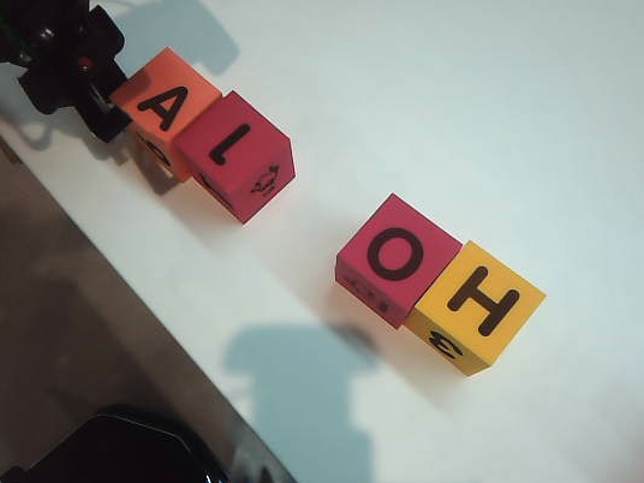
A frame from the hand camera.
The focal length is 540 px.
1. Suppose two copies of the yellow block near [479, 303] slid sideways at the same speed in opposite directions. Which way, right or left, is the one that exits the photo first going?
right
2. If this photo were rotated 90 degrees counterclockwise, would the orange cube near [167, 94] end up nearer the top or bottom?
bottom
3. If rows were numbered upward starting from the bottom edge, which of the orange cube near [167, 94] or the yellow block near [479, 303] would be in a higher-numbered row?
the orange cube
